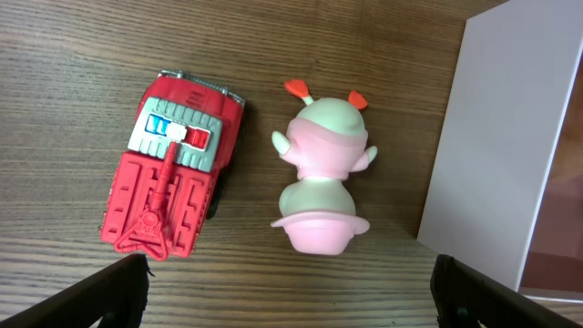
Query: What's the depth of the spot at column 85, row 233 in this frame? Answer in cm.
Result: Somewhere near 20.3 centimetres.
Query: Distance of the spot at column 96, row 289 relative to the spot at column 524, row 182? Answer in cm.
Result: About 21.0 centimetres apart.
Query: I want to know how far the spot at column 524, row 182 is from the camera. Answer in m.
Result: It's roughly 0.171 metres from the lens.
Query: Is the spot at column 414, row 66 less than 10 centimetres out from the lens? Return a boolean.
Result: false
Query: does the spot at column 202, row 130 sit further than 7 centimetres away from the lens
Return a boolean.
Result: true
